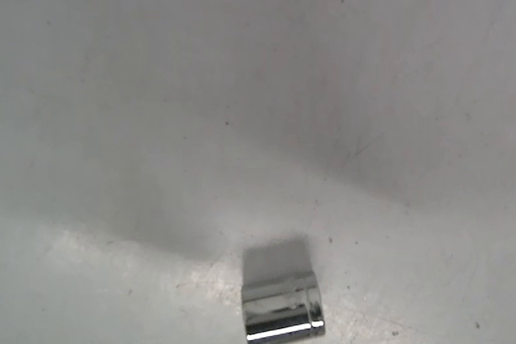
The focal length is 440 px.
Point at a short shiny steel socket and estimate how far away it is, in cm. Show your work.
Location: (280, 303)
Endpoints: (244, 318), (320, 301)
Size in pixels = √((320 - 244)² + (318 - 301)²) = 78 px
Actual size ≈ 2.1 cm
Depth = focal length · actual size / size in pixels = 440 · 2.1 / 78 = 11.8 cm
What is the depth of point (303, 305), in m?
0.122
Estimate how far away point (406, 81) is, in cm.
11.8
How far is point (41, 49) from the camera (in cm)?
10.3
